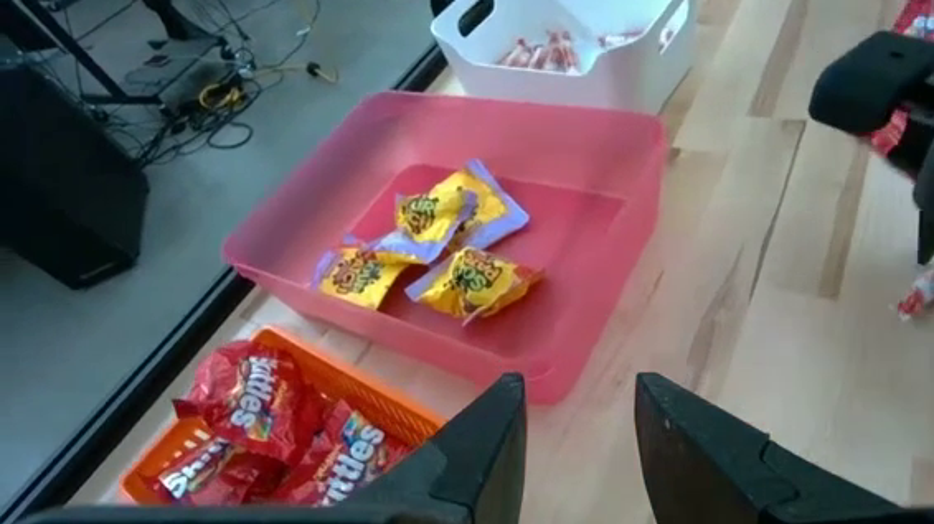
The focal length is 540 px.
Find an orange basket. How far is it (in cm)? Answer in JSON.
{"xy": [339, 379], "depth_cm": 29.0}
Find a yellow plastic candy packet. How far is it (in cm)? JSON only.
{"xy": [474, 282], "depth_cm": 32.5}
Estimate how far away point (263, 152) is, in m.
2.35
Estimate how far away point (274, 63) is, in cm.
287.2
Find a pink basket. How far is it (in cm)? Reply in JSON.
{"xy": [573, 157], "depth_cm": 38.0}
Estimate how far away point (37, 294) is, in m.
2.12
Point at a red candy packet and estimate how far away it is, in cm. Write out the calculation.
Location: (254, 401)
Edges: (198, 368), (318, 427)
Size in the image = √((318 − 198)² + (427 − 368)²) = 134 px
Actual size ≈ 7.0 cm
Depth = focal length × actual size / size in the image = 540 × 7.0 / 134 = 28.2 cm
